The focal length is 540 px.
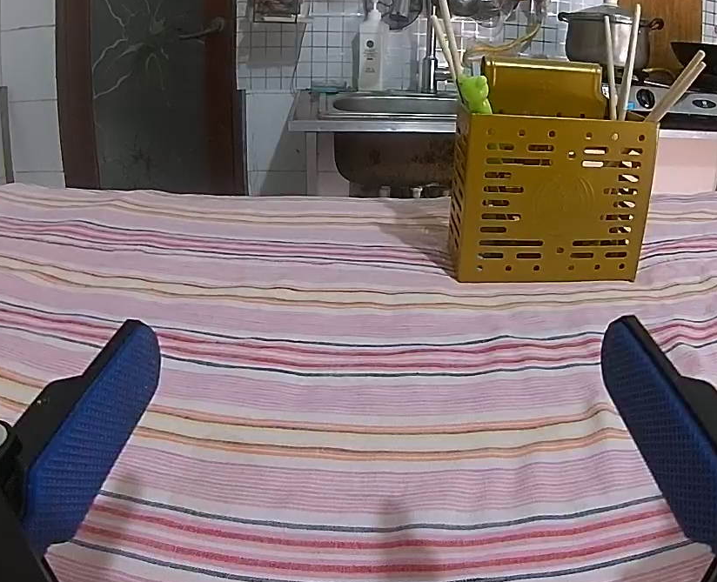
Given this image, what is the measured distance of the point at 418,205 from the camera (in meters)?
0.547

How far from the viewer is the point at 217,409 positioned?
0.265 m

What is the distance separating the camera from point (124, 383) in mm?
96

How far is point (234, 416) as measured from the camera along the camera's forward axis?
0.262m

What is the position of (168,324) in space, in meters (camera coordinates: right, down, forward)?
(-0.121, 0.025, 0.332)

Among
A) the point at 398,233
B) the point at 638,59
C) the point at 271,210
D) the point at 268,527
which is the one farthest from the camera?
the point at 638,59

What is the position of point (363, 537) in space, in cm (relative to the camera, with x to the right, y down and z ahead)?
(0.1, 9.9, 19.8)

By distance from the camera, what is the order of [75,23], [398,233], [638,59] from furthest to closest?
[75,23] > [638,59] > [398,233]

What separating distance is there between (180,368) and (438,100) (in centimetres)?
125.9

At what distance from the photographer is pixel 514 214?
383 millimetres

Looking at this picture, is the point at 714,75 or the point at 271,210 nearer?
the point at 271,210

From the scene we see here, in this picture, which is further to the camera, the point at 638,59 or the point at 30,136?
the point at 30,136

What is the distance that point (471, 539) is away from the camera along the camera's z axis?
19.4cm

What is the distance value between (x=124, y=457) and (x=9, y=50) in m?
1.831

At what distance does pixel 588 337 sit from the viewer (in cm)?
32.0

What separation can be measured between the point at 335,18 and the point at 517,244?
1.335m

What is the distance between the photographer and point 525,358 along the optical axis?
30.6 centimetres

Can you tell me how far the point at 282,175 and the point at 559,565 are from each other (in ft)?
5.288

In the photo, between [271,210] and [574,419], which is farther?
[271,210]

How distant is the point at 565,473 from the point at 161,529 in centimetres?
17.2

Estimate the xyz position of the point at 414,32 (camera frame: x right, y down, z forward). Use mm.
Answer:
(164, -752, 1439)

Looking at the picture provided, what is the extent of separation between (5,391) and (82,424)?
0.743 feet

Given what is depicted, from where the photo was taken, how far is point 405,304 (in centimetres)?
36.5
